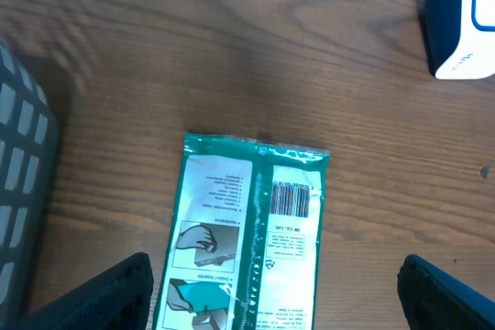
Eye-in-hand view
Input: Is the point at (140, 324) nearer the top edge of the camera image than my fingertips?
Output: No.
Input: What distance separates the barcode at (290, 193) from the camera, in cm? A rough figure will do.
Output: 28 centimeters.
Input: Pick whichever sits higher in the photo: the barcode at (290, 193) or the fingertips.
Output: The barcode at (290, 193).
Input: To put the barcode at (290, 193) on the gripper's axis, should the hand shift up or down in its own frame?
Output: Down.
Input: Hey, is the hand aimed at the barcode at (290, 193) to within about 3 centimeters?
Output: No.
